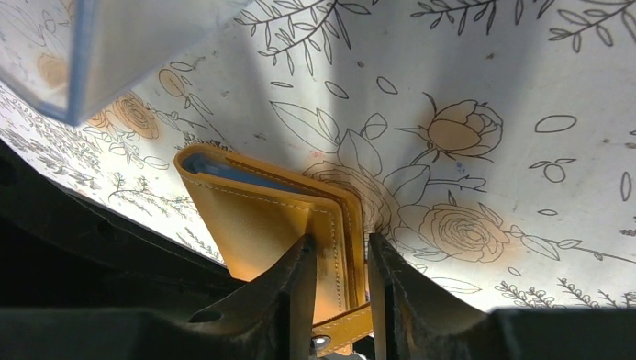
Question: Where along the depth axis is the surface at (245, 221), counting from the camera? No need to be exact.
Answer: 6in.

Question: What's the distance from my viewpoint to the surface at (515, 22)?
1) 6in
2) 3in
Answer: 2) 3in

Question: Please determine how far apart the surface at (531, 228) and the surface at (245, 221) are.
1) 2in
2) 3in
3) 4in
4) 1in
Answer: 3) 4in

